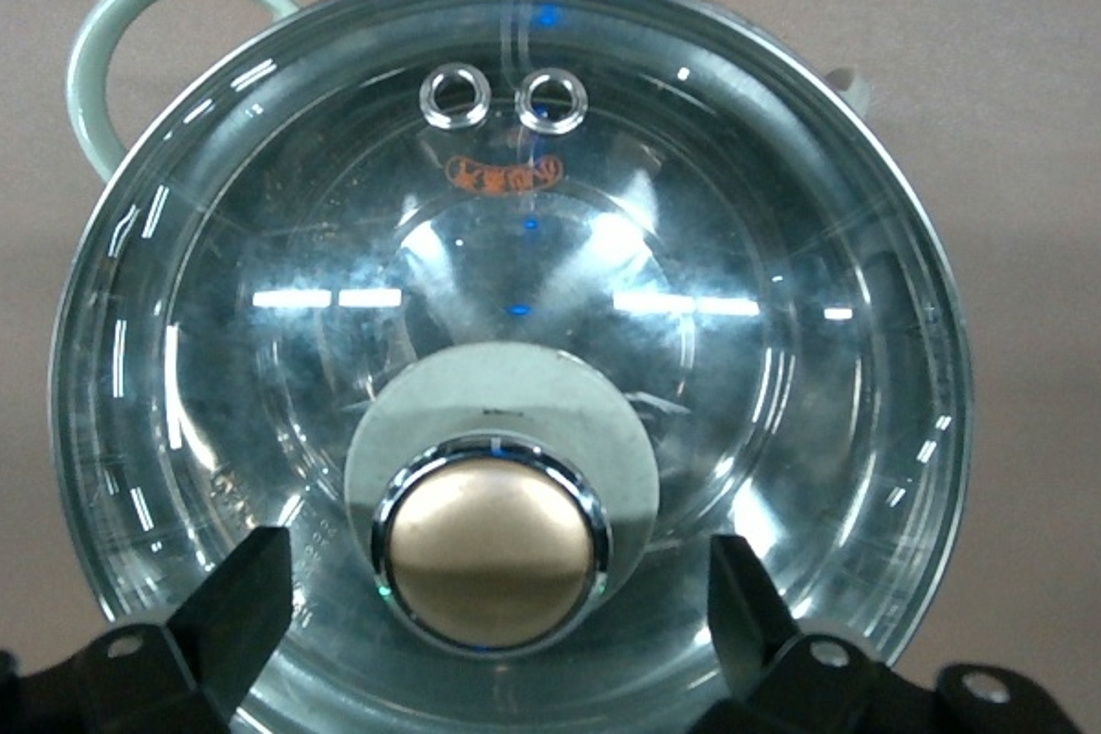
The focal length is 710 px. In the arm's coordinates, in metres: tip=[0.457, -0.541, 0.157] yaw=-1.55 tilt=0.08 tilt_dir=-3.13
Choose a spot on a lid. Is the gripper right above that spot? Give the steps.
Lid: at (530, 244)
Spot straight below the gripper: (501, 570)
Offset right in the picture ≈ 0.007 m
Offset up in the picture ≈ 0.071 m
Picture right, in the arm's axes = (cos(yaw), sin(yaw)) = (cos(-1.55), sin(-1.55)) = (0.021, -1.000)
Picture up, in the arm's axes = (-sin(yaw), cos(yaw)) = (1.000, 0.021)
Move = offset right * picture right + offset up * picture up = 0.007 * (0.021, -1.000) + 0.071 * (1.000, 0.021) = (0.071, -0.006) m
Goal = tip + move = (0.457, -0.541) + (0.071, -0.006) = (0.528, -0.547) m
Length of the move = sqrt(0.071^2 + (-0.006)^2) = 0.071 m
Lined up (within 0.02 m)? 0.071 >= 0.02, so no
